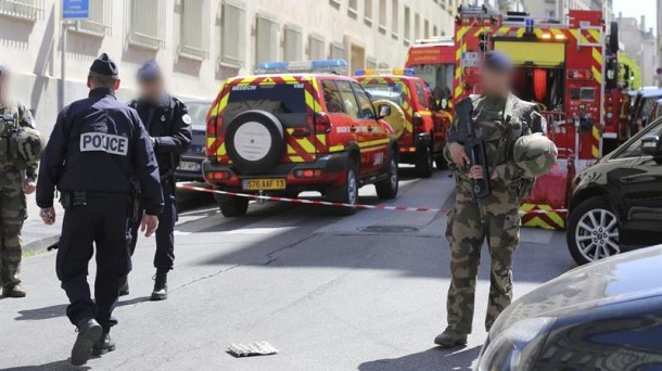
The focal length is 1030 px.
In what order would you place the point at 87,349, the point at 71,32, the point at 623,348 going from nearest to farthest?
1. the point at 623,348
2. the point at 87,349
3. the point at 71,32

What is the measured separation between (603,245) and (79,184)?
5335mm

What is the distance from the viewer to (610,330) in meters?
3.29

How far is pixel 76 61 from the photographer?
1880 centimetres

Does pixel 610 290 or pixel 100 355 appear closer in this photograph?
pixel 610 290

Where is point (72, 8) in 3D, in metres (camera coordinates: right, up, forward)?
(-4.28, 2.93, 17.03)

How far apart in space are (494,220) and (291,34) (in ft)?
83.2

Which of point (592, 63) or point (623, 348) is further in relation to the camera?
point (592, 63)

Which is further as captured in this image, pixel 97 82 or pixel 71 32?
pixel 71 32

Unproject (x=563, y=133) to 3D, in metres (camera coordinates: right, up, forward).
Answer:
(3.53, 0.78, 15.64)

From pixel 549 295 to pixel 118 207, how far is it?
3.08m

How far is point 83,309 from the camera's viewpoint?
6109 mm

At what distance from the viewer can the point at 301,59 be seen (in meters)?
31.9

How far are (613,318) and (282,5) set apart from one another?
28.0m

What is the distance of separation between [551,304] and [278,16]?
27030 millimetres

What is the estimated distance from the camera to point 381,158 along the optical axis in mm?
15305

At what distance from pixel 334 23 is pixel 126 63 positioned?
16213 millimetres

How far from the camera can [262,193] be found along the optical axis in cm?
1356

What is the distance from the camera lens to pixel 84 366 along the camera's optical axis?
618 centimetres

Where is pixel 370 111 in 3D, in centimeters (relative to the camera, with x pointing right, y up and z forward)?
(58, 110, 1520)

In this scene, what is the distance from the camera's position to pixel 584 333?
3.34 m

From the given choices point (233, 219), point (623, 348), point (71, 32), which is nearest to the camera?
point (623, 348)

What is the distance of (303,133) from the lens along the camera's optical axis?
43.0ft
